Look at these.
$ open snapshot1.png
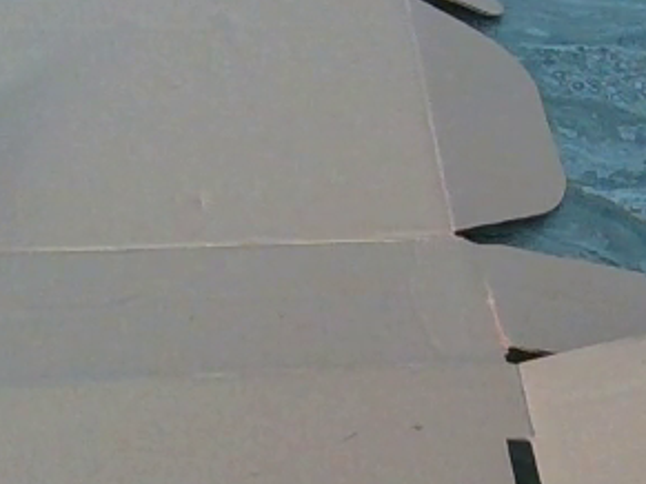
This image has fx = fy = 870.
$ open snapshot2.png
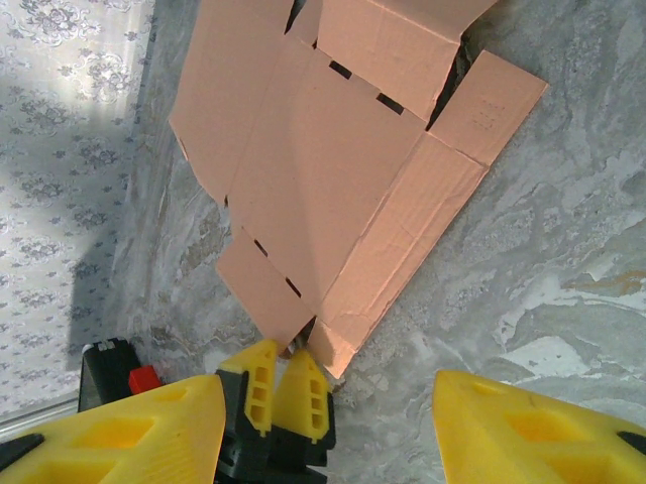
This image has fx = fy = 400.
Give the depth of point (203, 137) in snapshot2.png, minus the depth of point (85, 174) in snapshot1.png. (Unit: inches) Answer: 6.2
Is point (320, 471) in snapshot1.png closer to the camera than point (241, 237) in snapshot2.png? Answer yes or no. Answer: yes
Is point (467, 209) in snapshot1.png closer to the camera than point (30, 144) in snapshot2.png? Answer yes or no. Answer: yes
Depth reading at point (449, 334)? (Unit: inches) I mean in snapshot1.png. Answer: 6.9
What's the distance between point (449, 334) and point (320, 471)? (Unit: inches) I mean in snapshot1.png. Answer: 1.7
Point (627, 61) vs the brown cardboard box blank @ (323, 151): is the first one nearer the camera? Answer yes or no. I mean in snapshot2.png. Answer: yes
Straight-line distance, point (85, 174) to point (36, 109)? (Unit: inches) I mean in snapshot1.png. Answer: 1.1
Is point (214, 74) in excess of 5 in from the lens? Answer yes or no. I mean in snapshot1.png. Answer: yes
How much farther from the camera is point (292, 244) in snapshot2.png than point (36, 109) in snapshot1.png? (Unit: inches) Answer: 2.2
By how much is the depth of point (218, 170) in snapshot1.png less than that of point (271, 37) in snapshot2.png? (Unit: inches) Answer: 3.1
